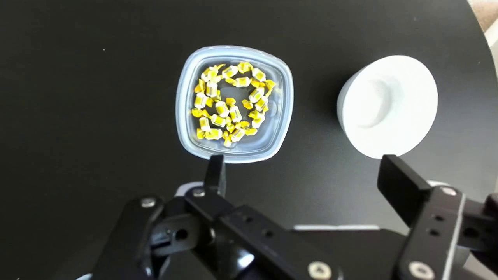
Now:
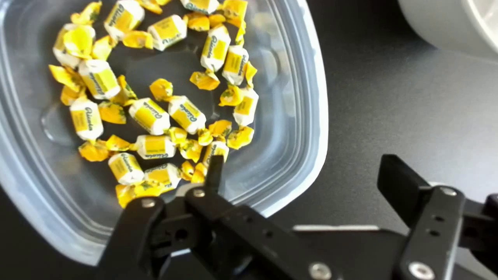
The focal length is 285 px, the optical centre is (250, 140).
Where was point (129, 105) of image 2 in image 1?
[216, 102]
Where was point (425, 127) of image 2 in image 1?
[331, 162]
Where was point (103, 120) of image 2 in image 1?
[205, 103]
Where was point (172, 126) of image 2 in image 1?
[228, 116]
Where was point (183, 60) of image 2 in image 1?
[243, 93]
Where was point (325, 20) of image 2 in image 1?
[304, 100]
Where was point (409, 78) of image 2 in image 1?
[331, 138]
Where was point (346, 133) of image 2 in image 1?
[294, 149]
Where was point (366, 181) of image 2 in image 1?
[294, 173]
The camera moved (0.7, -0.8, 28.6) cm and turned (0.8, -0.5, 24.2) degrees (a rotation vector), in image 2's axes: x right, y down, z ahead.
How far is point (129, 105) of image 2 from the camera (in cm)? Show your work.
Match in image 1: (216, 102)
Lens distortion: small
With the camera's turn undone = (216, 102) rotated by (-0.8, 0.5, -24.2) degrees = (207, 123)
Parallax in x = 207 - 129 = 78 px
Pixels from centre = 207 - 250 = -43 px
Depth = (focal length * move right - pixels from centre * move ahead) / parallax = (285 * 0.7 - (-43) * 28.6) / 78 = (199.5 - (-1229.8)) / 78 = 1429.3 / 78 = 18.3 cm
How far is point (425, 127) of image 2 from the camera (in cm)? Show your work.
Match in image 1: (331, 162)
Lens distortion: small
With the camera's turn undone = (331, 162) rotated by (-0.8, 0.5, -24.2) degrees = (336, 130)
Parallax in x = 336 - 425 = -89 px
Pixels from centre = 336 - 250 = 86 px
Depth = (focal length * move right - pixels from centre * move ahead) / parallax = (285 * 0.7 - 86 * 28.6) / (-89) = (199.5 - 2459.6) / (-89) = -2260.1 / (-89) = 25.4 cm
